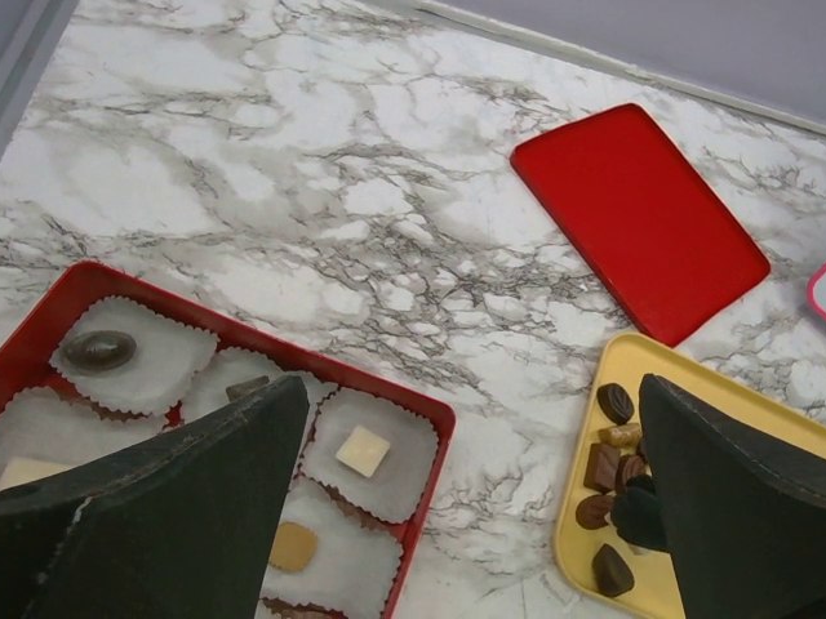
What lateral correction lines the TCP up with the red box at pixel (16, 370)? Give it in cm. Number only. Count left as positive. 26.5
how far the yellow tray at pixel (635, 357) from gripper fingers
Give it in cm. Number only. 37.5
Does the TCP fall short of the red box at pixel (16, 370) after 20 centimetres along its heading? Nope
